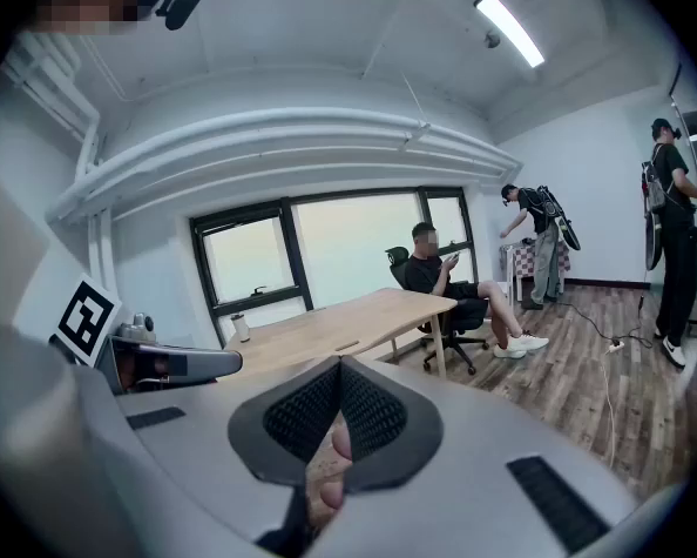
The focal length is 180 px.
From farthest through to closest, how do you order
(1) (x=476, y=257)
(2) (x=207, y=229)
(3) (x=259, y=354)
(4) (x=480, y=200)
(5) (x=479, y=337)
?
(1) (x=476, y=257) > (4) (x=480, y=200) > (5) (x=479, y=337) > (2) (x=207, y=229) > (3) (x=259, y=354)

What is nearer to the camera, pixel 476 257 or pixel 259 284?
pixel 259 284

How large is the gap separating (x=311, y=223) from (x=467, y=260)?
7.647ft

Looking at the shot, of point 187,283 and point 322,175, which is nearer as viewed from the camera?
point 187,283

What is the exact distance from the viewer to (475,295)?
1.231 metres

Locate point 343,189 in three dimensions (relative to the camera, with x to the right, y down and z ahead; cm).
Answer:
(-5.1, -91.1, 169.2)

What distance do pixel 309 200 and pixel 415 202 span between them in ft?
4.465

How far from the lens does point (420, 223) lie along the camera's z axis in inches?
52.81

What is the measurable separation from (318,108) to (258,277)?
1.443 metres

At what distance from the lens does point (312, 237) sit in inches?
66.34

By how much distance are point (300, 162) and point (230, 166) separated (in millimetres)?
561

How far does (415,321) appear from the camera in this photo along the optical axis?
891 mm

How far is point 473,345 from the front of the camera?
4.894ft

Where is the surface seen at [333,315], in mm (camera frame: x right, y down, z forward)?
(-100, 249, 1199)

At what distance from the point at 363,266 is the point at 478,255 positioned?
1.927 metres

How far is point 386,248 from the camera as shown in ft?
6.425

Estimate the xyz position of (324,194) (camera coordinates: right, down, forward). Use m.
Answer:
(-0.240, -0.851, 1.671)

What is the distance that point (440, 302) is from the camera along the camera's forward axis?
3.193ft

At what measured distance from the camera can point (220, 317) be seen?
1.406 m

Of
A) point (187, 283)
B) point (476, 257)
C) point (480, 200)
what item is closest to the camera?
point (187, 283)

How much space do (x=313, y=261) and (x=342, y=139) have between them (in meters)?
1.095

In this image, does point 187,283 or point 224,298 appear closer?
point 187,283

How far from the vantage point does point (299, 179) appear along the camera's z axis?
1.333m
